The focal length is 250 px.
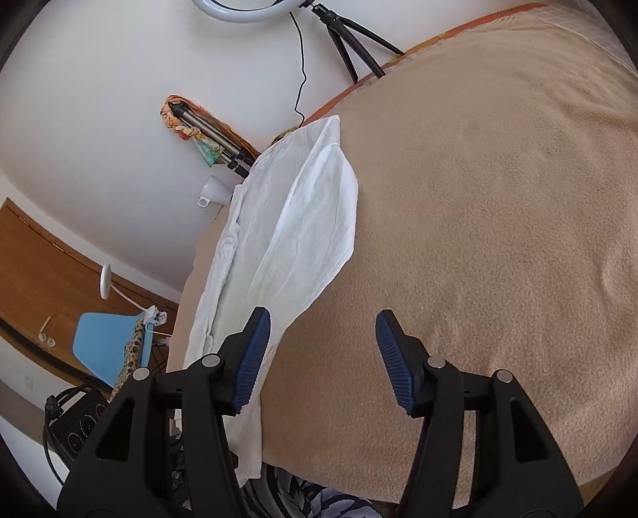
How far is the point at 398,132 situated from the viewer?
0.244 metres

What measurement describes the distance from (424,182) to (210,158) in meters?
0.587

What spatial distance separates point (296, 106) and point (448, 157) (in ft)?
1.543

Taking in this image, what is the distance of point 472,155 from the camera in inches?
6.32

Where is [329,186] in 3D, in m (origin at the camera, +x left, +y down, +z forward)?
(-0.011, -0.075, 0.276)

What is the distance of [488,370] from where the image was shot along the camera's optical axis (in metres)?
0.096

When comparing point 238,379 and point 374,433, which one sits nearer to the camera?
point 238,379

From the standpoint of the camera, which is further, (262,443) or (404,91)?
(404,91)

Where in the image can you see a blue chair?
[107, 342]

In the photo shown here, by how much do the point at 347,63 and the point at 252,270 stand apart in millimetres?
459

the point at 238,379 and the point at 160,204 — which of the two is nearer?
the point at 238,379

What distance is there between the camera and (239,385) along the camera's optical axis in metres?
0.072

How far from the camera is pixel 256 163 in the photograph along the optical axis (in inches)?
22.73

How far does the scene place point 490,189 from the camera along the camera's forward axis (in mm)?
139

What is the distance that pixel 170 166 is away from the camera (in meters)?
0.688

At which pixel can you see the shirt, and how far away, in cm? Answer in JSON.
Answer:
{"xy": [302, 222], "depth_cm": 26.8}

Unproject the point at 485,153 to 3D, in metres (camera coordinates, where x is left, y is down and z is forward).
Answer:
(-0.132, -0.078, 0.151)

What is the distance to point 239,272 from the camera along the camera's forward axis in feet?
1.209

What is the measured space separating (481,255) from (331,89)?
52.1 cm
